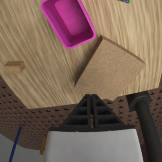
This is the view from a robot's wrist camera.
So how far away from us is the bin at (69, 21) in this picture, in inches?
8.2
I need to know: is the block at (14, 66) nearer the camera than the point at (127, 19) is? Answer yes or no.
No
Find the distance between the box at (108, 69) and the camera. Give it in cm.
24.8
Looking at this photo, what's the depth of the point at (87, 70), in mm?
253
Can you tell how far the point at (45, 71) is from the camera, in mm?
300
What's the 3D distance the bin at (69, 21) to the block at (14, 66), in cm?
18.2
